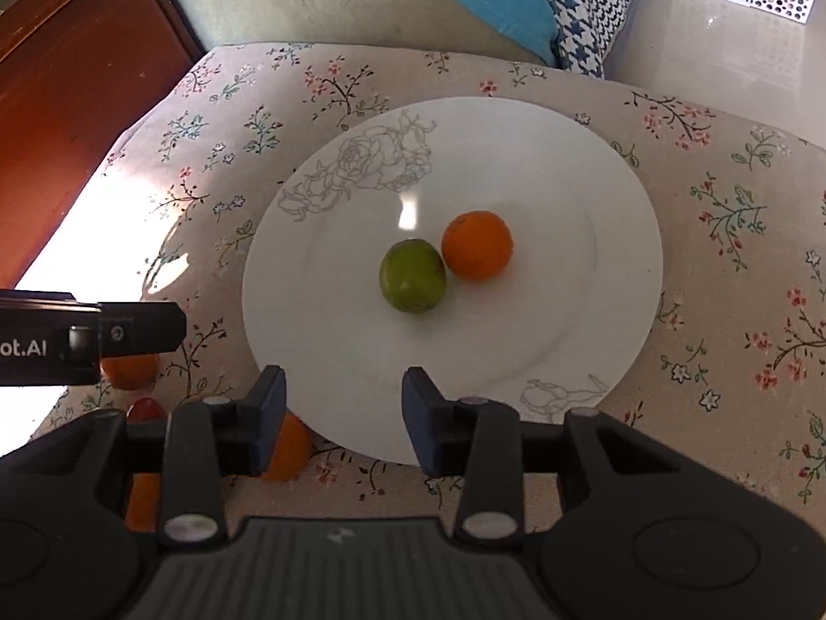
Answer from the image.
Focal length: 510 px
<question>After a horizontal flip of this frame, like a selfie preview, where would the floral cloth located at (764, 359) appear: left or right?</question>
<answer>left</answer>
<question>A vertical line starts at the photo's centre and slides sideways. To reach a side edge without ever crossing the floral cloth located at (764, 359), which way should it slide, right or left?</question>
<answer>left</answer>
